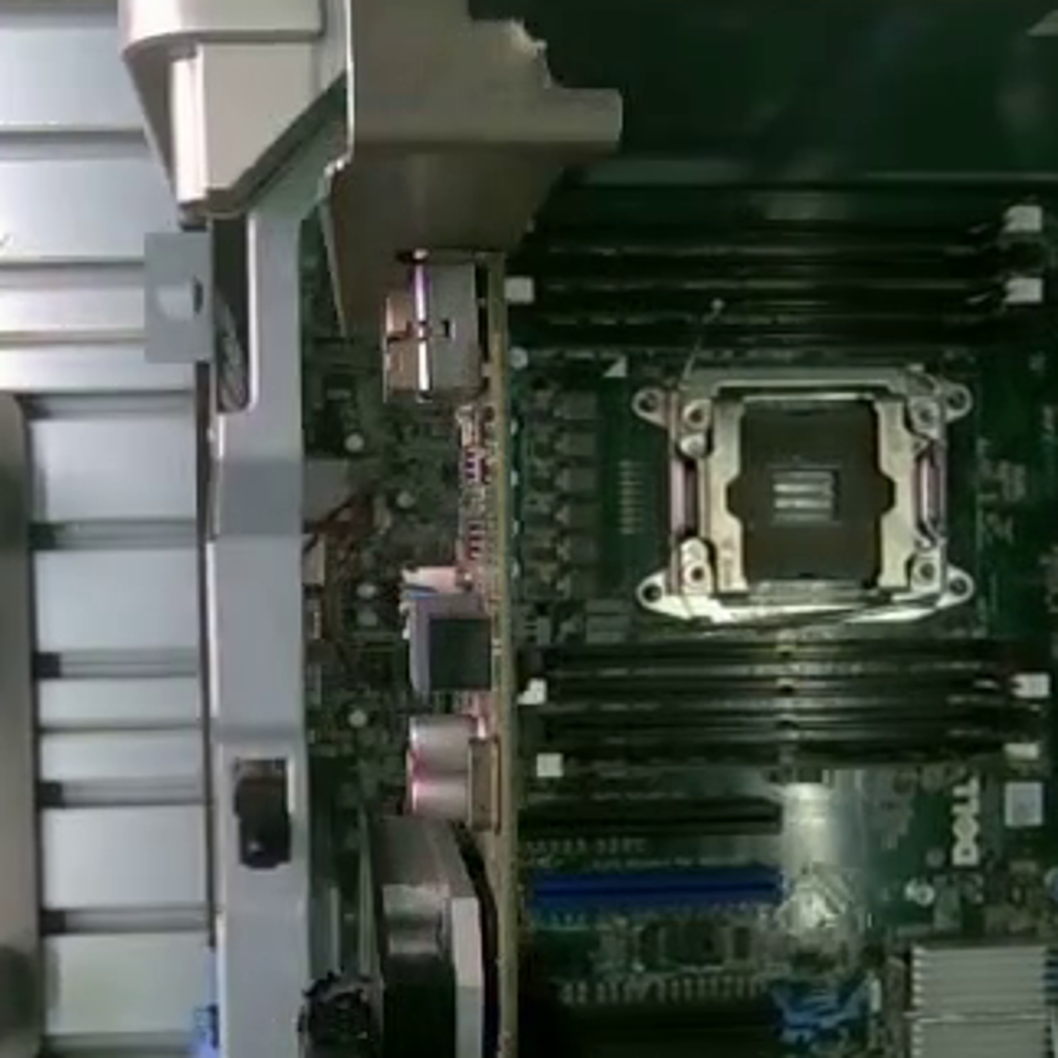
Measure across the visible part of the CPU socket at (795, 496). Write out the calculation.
True size: about 8.3 cm
Opposite edges: (671, 498), (946, 494)
Size in pixels = sqrt((946 - 671)^2 + (498 - 494)^2) = 275 px
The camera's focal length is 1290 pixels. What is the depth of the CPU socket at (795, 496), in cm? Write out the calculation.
Depth = focal length * true size / size in pixels = 1290 * 8.3 / 275 = 38.9 cm
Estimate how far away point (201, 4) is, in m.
0.228
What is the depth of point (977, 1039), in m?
0.388
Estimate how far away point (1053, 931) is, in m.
0.394
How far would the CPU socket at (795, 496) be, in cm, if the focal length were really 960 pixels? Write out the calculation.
Depth = focal length * true size / size in pixels = 960 * 8.3 / 275 = 29.0 cm
